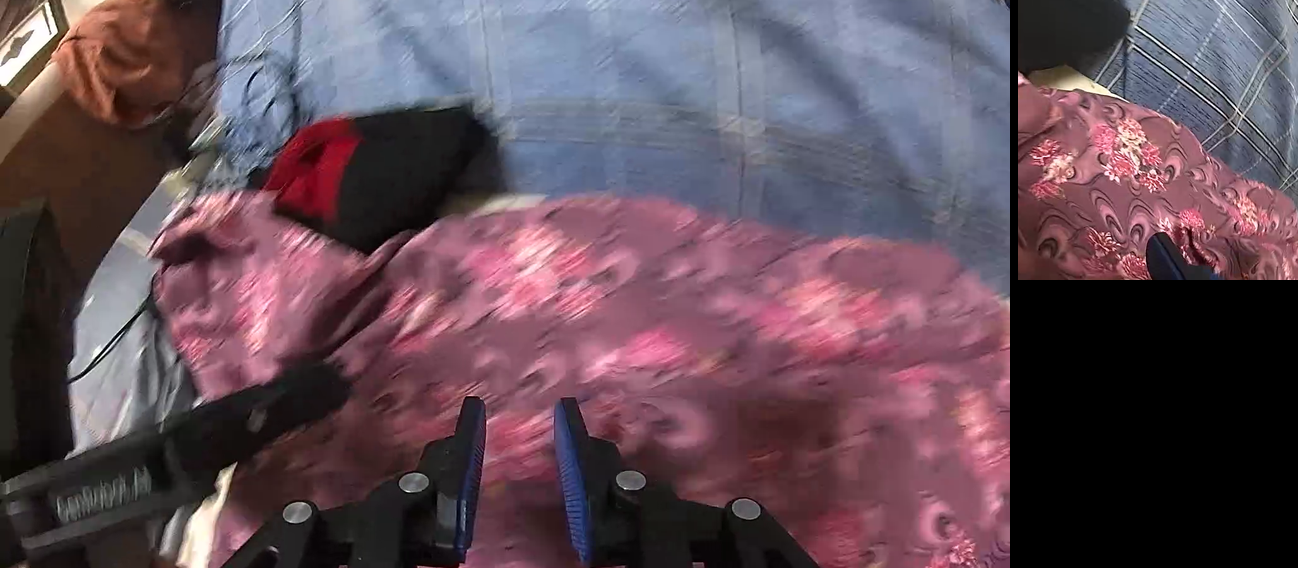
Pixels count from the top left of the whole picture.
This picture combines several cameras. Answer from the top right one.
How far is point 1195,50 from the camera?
0.285 meters

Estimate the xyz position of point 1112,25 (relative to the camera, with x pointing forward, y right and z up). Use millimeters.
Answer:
(227, -32, 93)

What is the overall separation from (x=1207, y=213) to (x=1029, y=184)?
0.568 ft

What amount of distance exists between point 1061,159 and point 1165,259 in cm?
11.7

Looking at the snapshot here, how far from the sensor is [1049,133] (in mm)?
179

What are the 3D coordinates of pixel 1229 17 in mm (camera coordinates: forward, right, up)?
(280, 82, 122)

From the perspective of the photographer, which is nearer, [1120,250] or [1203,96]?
[1120,250]

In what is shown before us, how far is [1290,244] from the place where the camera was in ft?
1.081

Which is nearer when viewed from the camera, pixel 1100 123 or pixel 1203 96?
pixel 1100 123

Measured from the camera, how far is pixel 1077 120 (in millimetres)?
199

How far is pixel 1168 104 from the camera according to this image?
30.5 centimetres

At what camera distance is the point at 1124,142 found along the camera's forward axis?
0.242 metres

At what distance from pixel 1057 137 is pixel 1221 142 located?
21.2 cm

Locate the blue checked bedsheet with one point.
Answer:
[1231,3]

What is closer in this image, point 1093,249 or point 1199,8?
point 1093,249

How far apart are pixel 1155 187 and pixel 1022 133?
0.133 metres

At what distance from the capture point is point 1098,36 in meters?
0.220

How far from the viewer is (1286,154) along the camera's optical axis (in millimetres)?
379
